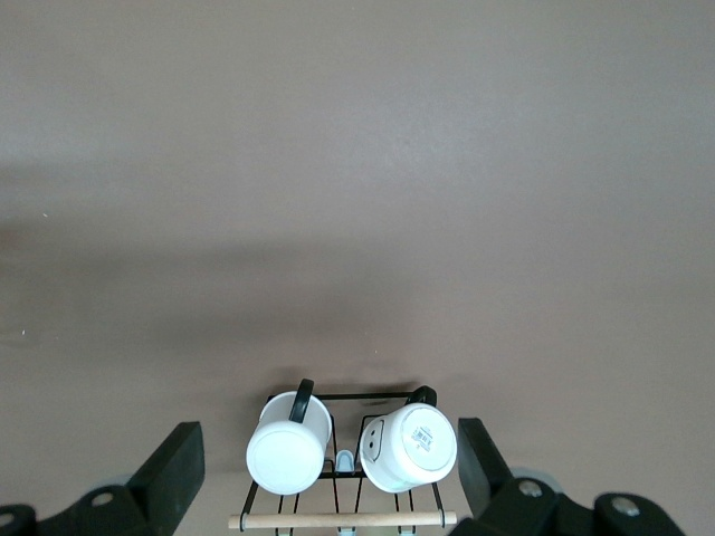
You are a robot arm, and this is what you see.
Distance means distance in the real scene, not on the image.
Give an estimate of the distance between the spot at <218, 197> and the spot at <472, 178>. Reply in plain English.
The Euclidean distance from the spot at <218, 197> to the spot at <472, 178> measures 0.335 m.
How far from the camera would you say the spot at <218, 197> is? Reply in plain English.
The camera is separated from the spot at <218, 197> by 0.569 m.
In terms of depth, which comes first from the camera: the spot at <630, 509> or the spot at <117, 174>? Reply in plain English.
For the spot at <630, 509> versus the spot at <117, 174>, closer to the camera is the spot at <630, 509>.
